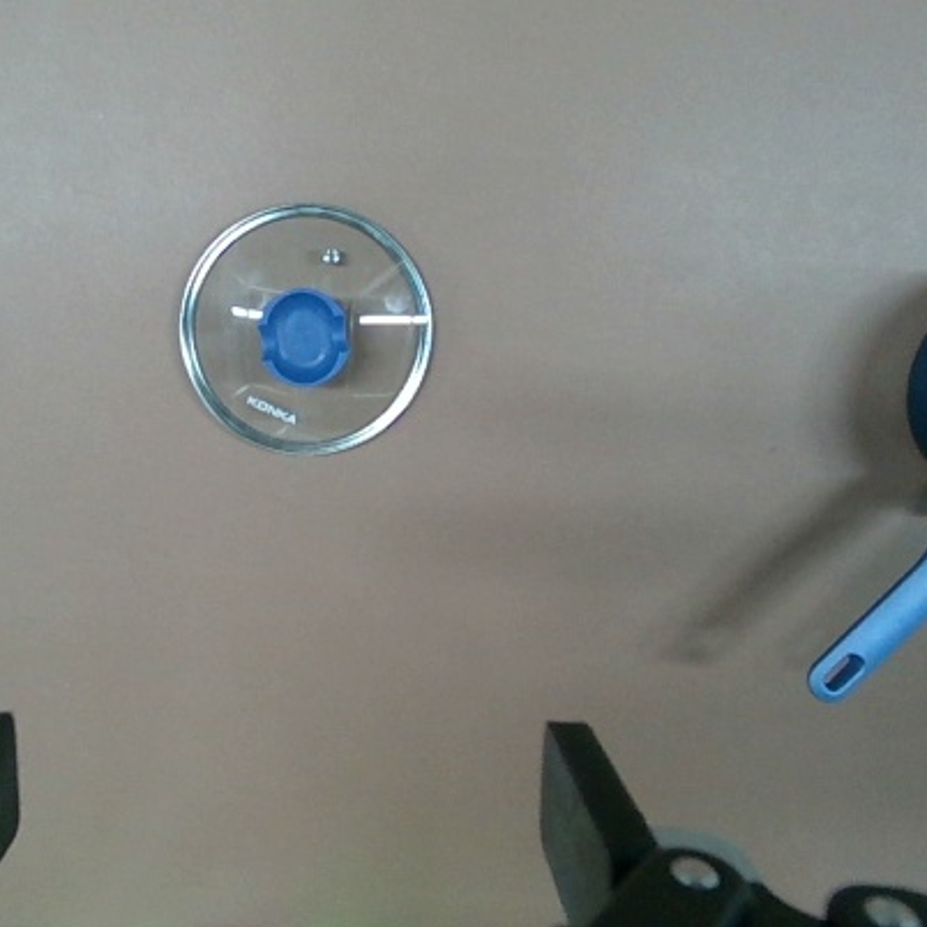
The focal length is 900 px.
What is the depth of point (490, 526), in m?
0.649
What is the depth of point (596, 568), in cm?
65.5
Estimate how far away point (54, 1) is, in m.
0.581
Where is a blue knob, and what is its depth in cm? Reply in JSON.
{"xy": [307, 330], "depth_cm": 56.6}
